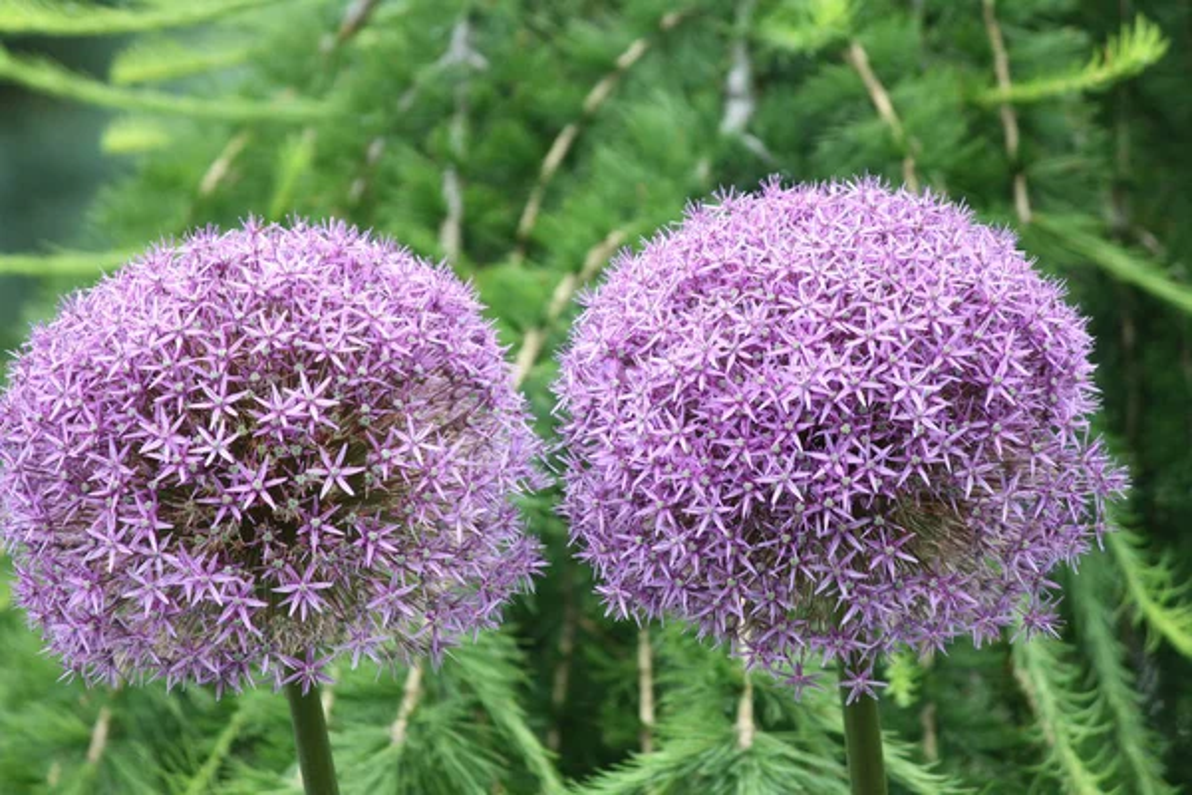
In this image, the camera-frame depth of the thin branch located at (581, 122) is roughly 74.8cm.
